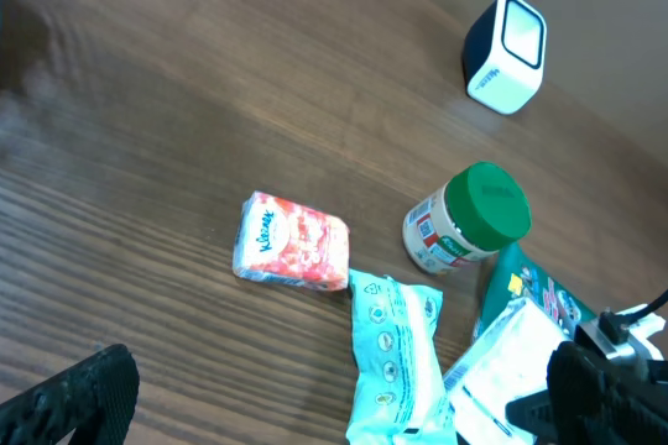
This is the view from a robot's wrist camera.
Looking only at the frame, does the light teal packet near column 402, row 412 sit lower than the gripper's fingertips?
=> yes
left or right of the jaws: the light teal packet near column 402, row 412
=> right
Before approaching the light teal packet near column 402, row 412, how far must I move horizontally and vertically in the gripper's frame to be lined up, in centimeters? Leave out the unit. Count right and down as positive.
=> (+3.5, +13.3)
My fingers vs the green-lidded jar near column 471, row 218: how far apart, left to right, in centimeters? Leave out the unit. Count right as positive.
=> +9.0
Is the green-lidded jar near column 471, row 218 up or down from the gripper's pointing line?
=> down
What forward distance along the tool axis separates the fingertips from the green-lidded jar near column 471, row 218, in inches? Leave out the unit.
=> 7.3
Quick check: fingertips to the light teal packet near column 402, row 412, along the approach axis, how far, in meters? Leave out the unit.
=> 0.093
